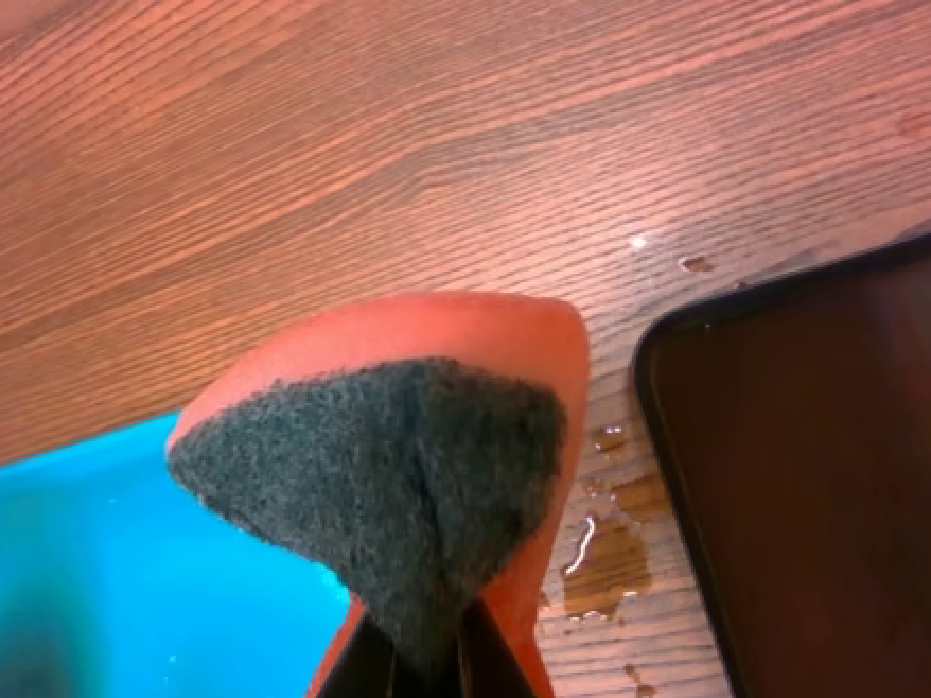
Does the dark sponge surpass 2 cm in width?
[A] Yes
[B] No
[A]

